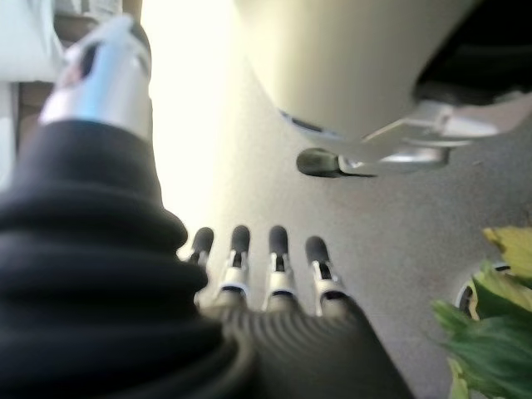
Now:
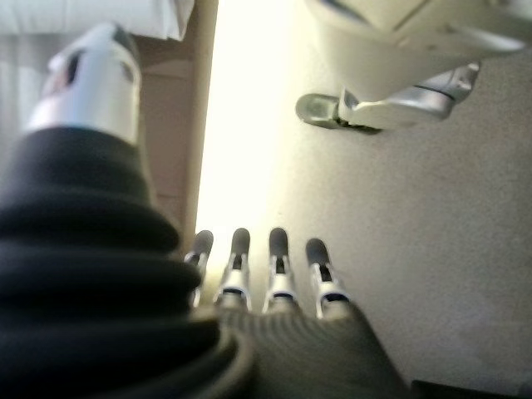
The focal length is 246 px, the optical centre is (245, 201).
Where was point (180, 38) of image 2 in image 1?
hidden
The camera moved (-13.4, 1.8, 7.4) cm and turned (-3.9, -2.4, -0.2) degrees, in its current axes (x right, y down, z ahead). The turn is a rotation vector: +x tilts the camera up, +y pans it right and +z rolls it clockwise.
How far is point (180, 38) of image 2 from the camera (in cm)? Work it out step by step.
Match in image 1: hidden, so can't triangulate
Depth by eye: about 39.2 cm
